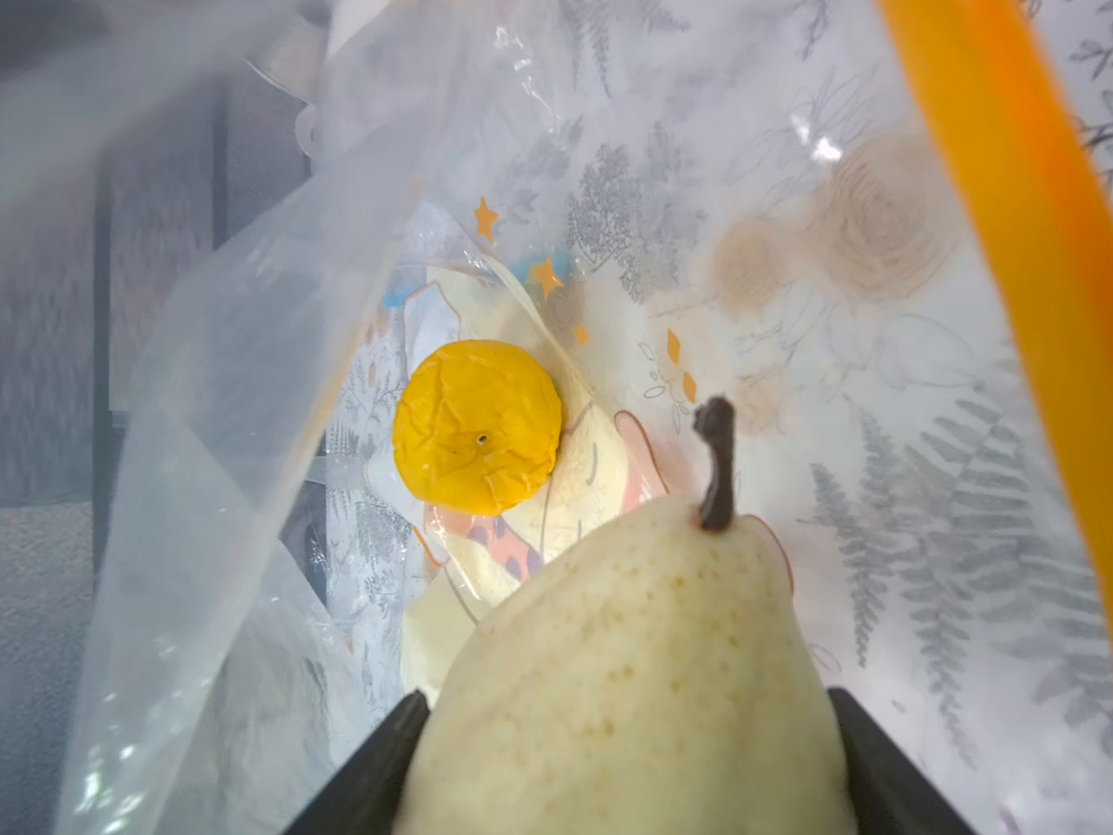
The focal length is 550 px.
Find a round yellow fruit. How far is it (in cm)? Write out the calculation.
Pixel: (475, 429)
Edge pixels: (397, 408), (558, 444)
Apparent size = √((558 - 397)² + (444 - 408)²) = 165 px
Actual size ≈ 7.2 cm
Depth = focal length · actual size / apparent size = 550 · 7.2 / 165 = 24.0 cm
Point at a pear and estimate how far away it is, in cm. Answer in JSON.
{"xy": [628, 756], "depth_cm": 6.7}
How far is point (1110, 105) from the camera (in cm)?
10.6
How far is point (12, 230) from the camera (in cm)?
49.2
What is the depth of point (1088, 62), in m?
0.108
